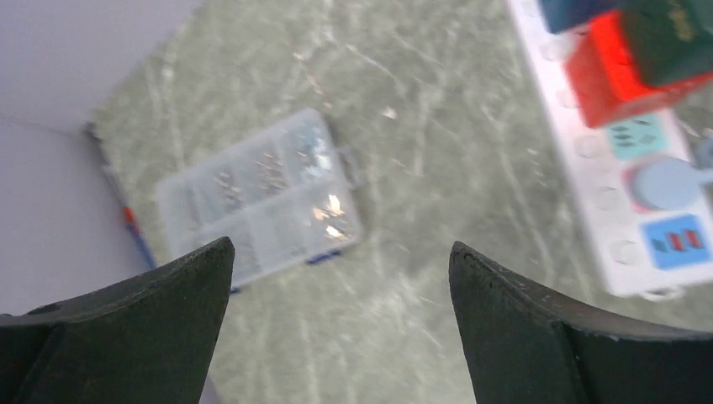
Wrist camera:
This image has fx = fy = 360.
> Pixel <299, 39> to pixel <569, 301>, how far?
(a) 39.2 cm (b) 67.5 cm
(a)
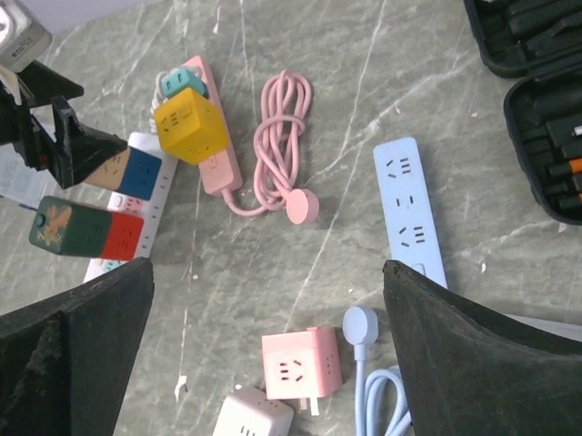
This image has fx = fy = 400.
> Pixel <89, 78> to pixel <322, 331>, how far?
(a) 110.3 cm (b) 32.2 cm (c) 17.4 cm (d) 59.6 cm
(d)
